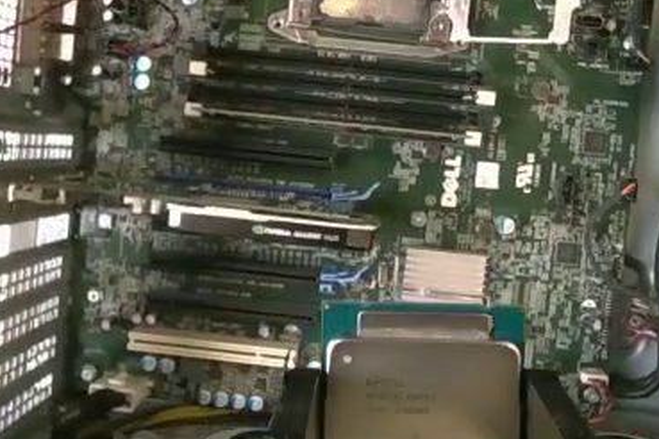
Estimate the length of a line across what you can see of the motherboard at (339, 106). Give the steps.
Real span ≈ 29.0 cm
Endpoints: (77, 83), (635, 132)
Span in the image = sqrt((635 - 77)^2 + (132 - 83)^2) = 560 px
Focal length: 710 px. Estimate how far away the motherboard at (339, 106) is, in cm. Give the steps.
Depth = focal length * real span / span in the image = 710 * 29.0 / 560 = 36.8 cm
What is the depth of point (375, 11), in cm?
35.9
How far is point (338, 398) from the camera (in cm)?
15.7
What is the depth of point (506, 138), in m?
0.363
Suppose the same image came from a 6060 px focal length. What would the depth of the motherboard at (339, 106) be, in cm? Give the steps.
Depth = focal length * real span / span in the image = 6060 * 29.0 / 560 = 313.8 cm
